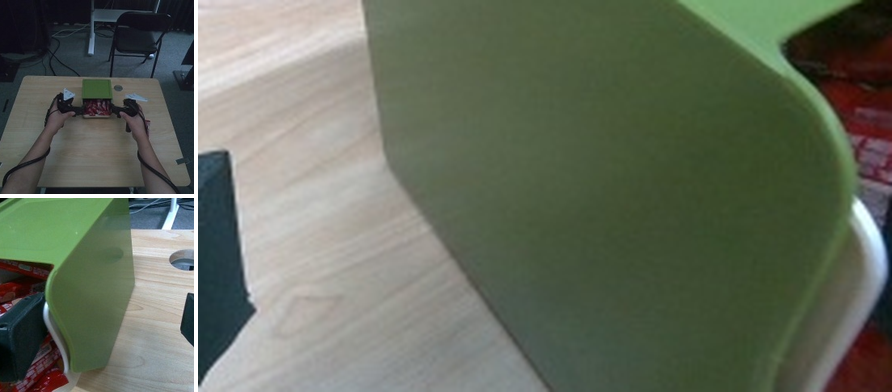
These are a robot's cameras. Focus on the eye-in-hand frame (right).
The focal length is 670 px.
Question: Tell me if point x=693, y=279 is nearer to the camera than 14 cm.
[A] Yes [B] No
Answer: [A] Yes

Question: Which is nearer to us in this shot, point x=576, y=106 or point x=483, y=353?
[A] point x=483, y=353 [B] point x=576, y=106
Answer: [B] point x=576, y=106

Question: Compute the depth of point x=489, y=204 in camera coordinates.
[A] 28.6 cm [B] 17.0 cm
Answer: [B] 17.0 cm

